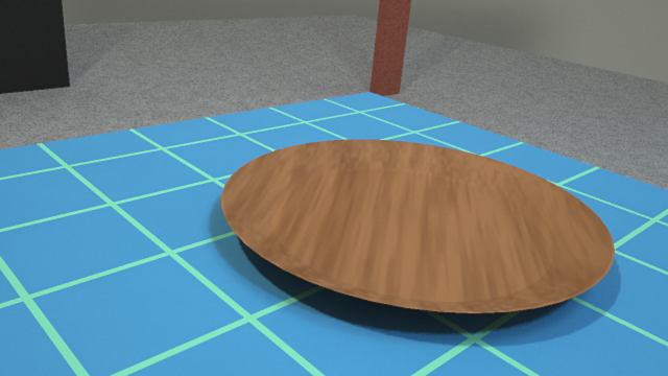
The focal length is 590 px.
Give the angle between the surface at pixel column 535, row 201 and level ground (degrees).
approximately 25°
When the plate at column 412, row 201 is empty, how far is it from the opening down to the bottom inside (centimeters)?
approximately 1.1 cm
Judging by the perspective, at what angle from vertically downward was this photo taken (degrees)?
approximately 67°
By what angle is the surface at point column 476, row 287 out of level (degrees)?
approximately 0°
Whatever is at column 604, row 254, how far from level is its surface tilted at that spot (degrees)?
approximately 32°
